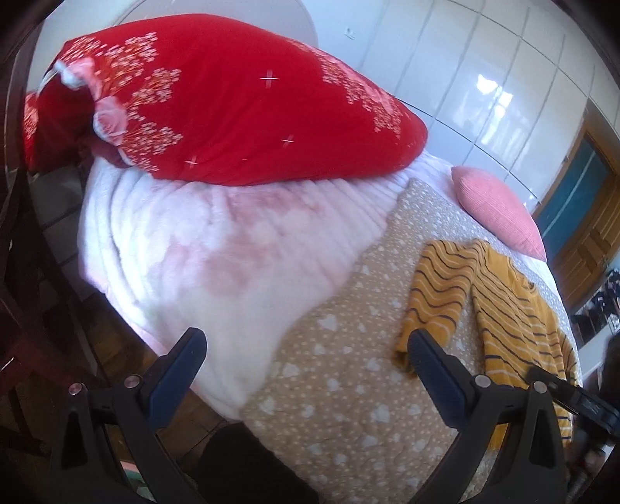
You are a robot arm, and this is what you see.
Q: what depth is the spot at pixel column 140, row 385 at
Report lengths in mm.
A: ~57mm
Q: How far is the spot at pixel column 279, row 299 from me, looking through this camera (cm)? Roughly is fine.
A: ~22cm
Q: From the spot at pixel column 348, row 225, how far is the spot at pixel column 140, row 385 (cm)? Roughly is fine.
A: ~33cm
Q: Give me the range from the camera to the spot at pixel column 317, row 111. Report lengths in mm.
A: ~277mm
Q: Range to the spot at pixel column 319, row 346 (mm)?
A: ~194mm
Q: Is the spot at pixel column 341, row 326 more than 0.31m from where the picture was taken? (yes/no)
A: No
